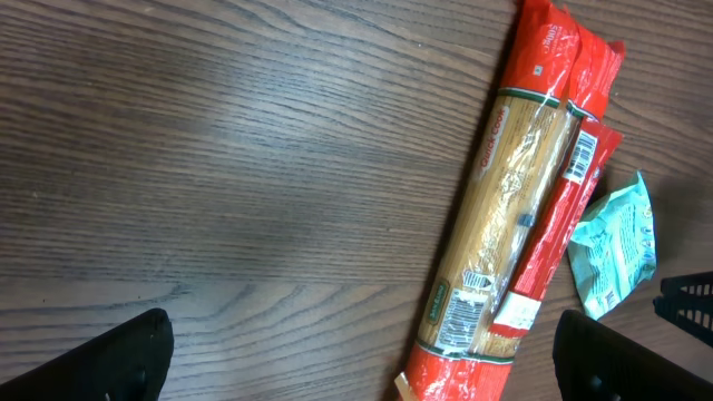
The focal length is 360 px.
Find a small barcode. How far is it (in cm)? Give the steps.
Position in the image: (583, 154)
Endpoints: (572, 180), (590, 135)
Size in the image = √((590 - 572)² + (180 - 135)²) = 48 px
Real size ≈ 3.2 cm
Depth = focal length · real size / size in the image = 360 · 3.2 / 48 = 24.0 cm
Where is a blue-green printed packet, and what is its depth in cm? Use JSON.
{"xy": [613, 244], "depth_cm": 29.2}
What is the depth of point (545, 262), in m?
0.245
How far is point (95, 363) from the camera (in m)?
0.065
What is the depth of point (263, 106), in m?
0.197
